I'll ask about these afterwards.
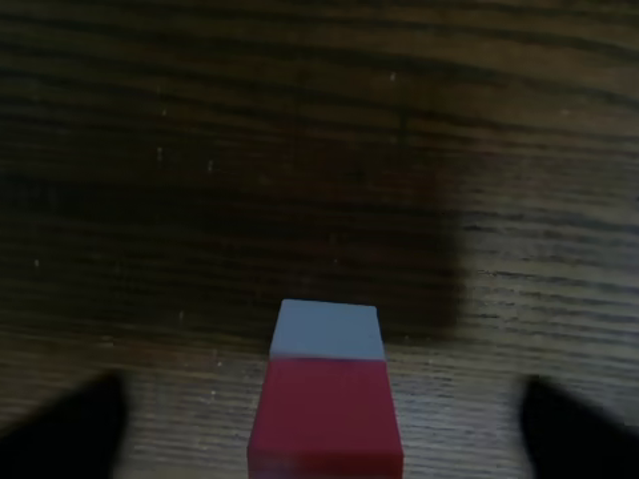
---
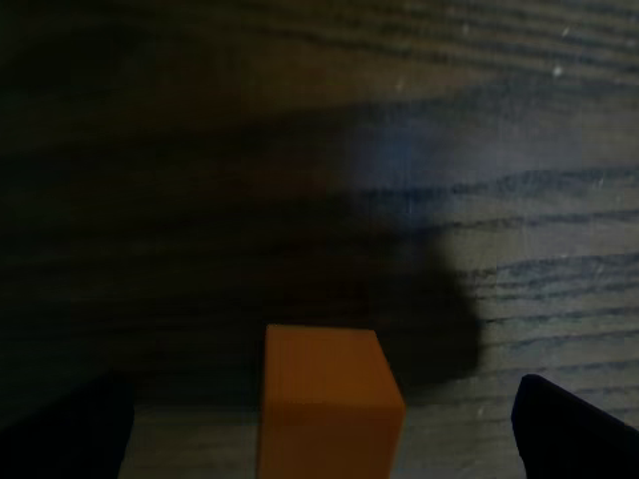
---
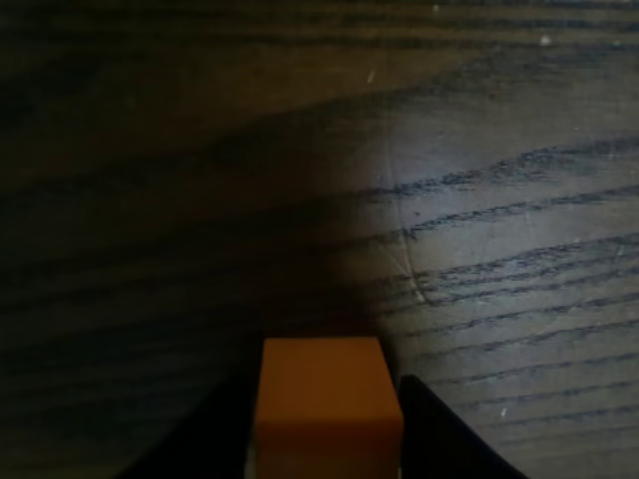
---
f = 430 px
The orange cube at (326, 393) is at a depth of 0.080 meters.
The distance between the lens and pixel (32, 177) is 0.083 meters.
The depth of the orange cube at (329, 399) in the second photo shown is 0.078 meters.
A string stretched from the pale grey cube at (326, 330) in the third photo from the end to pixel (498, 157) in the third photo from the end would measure 0.060 meters.
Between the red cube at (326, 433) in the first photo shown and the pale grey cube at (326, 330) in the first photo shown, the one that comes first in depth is the red cube.
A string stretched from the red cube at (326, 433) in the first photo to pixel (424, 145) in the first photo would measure 0.070 meters.
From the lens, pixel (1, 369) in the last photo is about 0.096 meters away.
